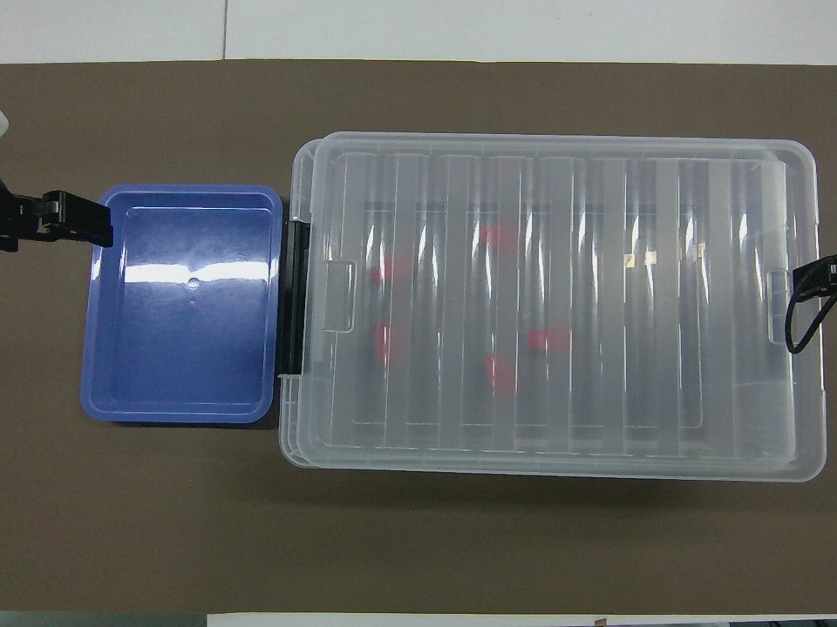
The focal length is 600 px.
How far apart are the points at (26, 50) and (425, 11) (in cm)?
61.4
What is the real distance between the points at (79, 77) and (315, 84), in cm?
36.1
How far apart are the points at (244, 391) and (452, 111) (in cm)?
50.7
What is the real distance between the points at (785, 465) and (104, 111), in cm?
103.8
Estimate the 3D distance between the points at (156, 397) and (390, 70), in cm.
58.1
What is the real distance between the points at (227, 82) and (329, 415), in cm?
55.0
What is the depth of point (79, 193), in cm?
88.1
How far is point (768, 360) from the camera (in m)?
0.67
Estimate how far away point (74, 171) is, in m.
0.88
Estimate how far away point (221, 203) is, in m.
0.86
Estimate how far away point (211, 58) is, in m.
0.90
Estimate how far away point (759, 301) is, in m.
0.68
